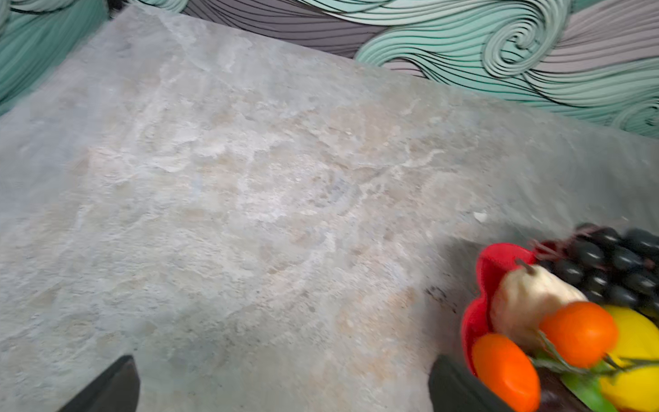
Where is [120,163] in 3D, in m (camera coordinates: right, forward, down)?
(-0.219, 0.287, -0.042)

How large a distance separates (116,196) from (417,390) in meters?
0.308

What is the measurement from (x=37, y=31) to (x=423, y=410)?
1.972 feet

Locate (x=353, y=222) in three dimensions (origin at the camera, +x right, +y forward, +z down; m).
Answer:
(0.023, 0.340, 0.016)

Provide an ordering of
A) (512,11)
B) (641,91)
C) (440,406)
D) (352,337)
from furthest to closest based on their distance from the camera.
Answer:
(641,91)
(512,11)
(352,337)
(440,406)

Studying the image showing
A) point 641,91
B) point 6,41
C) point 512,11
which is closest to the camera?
point 6,41

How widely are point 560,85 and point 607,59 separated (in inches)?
2.79

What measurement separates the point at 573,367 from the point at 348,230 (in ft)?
0.610

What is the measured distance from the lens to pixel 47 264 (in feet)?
0.700

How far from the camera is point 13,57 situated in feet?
1.055

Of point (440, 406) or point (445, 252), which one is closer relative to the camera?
point (440, 406)

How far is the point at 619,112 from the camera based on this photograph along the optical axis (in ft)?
2.315

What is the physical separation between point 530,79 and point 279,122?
532 millimetres

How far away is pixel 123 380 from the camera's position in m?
0.078

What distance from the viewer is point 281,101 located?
431 millimetres

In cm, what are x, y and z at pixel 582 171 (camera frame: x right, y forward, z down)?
(39.7, 55.4, -5.4)

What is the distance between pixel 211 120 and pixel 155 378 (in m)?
0.273

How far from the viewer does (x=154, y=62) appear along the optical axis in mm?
396

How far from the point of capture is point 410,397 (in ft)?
0.834

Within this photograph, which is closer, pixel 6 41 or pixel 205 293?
pixel 205 293

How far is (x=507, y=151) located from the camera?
0.525m

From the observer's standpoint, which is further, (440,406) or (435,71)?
(435,71)

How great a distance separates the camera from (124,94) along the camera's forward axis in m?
0.343
